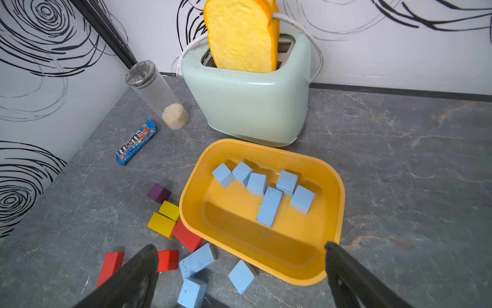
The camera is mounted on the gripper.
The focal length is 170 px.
To reach the blue block at <241, 275> in this image, which way should the blue cube at <287, 179> go vertically?
down
Going from the yellow tray at <284, 248> to the blue cube at <287, 179>, what are the camera-frame left/right, up/down and forward/back distances? Measure in mm.
right 11, up 102, forward 22
So in this frame, is the light-blue block at <270, 203> off to the right or the left of the gripper?
right
To reach the blue block at <241, 275>, which vertical direction in the picture must the light-blue block at <270, 203> travel?
down
would the gripper's fingertips end up short of the blue block at <241, 275> after going 40 mm forward?
Yes.
If we drive the gripper forward 300 mm, do the fingertips go past the point where they'd be even with the light-blue block at <270, 203>?
Yes.
